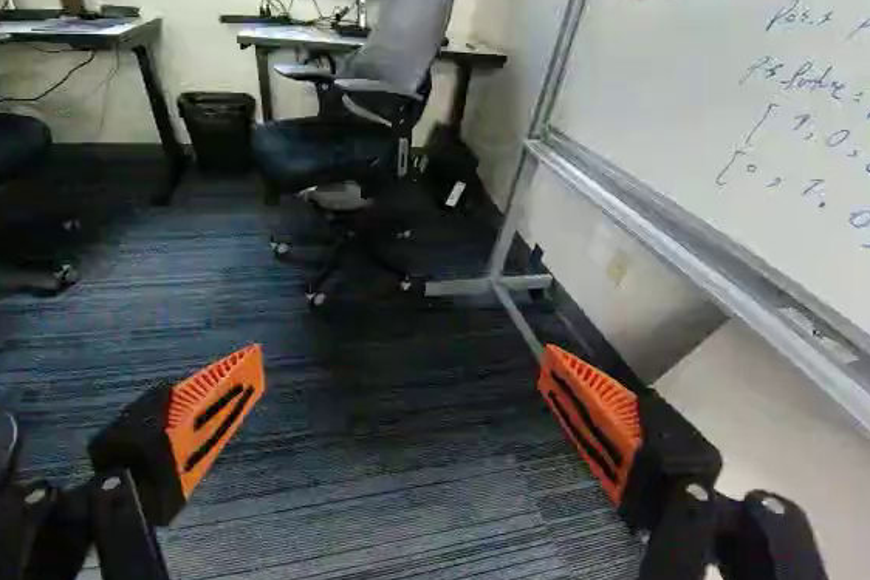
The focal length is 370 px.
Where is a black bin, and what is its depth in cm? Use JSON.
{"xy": [215, 115], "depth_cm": 200.8}
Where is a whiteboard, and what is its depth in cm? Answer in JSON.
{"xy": [717, 82], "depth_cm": 60.0}
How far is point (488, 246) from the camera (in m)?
1.860
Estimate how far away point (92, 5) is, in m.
1.767
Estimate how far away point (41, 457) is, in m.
0.926
